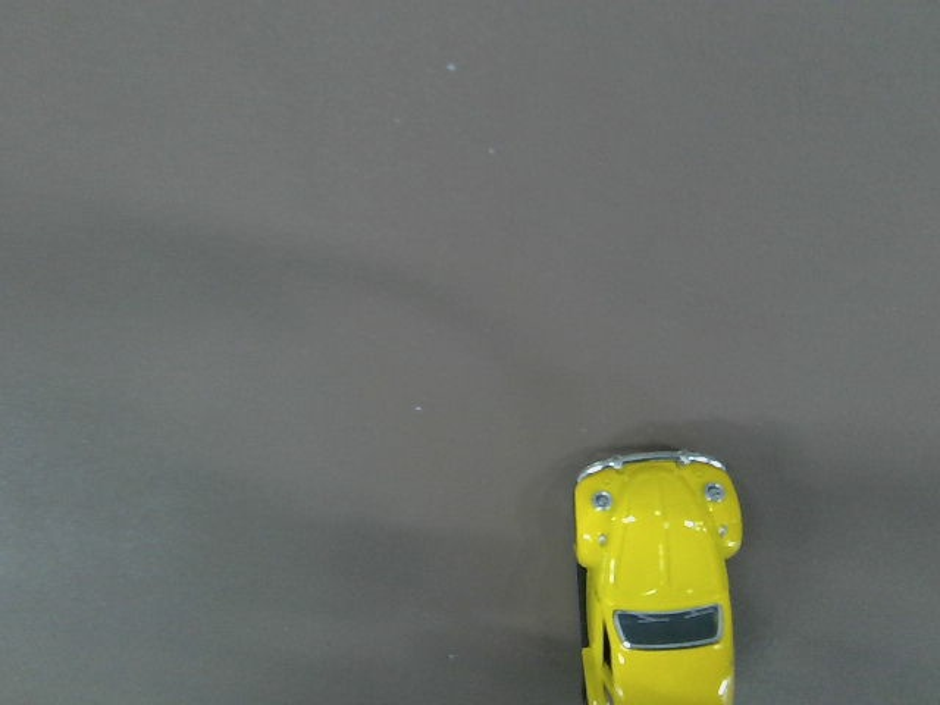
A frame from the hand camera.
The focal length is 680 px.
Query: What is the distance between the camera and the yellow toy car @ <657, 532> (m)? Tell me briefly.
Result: 0.195 m from the camera.
